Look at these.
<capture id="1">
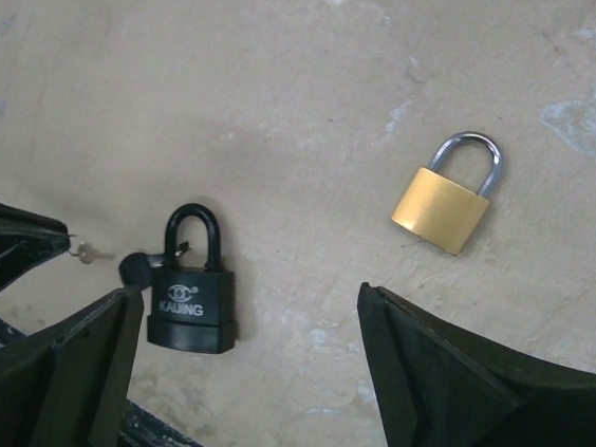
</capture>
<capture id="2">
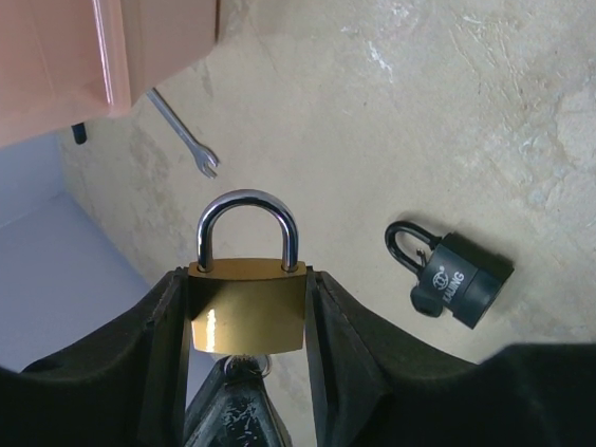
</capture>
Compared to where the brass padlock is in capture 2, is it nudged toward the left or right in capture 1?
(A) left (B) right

B

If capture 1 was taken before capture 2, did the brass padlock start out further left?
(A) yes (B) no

B

